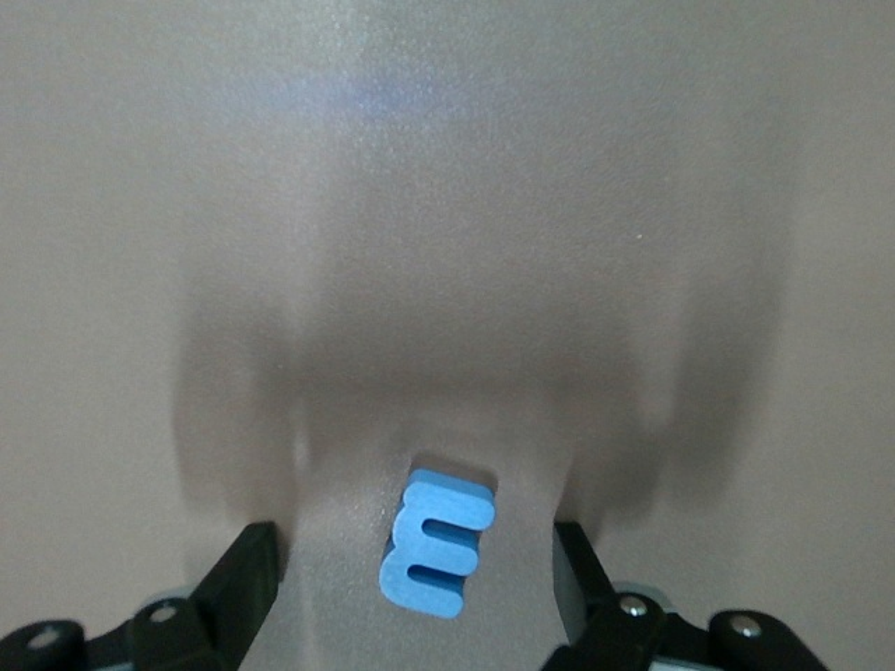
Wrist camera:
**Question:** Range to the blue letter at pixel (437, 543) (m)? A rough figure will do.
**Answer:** 0.14 m

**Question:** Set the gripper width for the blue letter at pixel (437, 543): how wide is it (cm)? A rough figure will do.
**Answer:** 2 cm

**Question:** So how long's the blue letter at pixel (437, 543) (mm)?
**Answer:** 37 mm

